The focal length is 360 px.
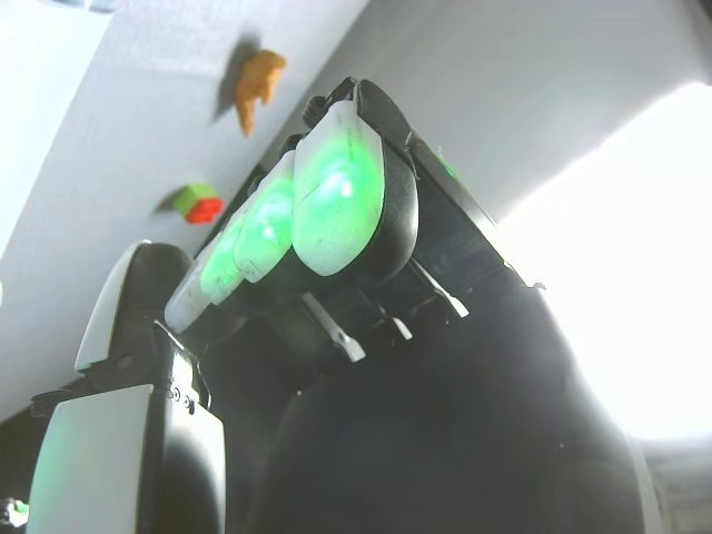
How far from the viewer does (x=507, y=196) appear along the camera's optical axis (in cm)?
51.3

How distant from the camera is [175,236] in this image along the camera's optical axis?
44.7cm

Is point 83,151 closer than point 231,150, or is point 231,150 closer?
point 83,151

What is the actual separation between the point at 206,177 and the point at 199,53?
0.159m

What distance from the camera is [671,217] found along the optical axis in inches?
18.88

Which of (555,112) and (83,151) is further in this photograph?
(555,112)

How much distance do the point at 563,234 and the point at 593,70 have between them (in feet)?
0.690

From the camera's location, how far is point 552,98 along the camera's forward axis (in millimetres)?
440

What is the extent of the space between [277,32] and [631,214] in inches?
19.09

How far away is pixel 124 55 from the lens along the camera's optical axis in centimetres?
20.5

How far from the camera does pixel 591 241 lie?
520 millimetres

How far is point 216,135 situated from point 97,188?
0.359 ft

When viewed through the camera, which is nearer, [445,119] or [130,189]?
[130,189]

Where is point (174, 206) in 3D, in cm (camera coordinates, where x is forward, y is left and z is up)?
(38.7, 21.8, 7.6)

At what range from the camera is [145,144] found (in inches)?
11.02

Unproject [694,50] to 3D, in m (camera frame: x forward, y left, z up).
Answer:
(0.385, -0.350, 0.250)

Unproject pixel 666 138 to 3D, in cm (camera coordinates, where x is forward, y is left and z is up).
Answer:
(43.4, -35.4, 16.9)

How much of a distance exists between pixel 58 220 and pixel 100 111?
11.0 cm

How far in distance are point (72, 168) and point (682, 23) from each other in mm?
589

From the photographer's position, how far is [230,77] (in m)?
0.287

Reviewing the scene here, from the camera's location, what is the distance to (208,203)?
380 mm
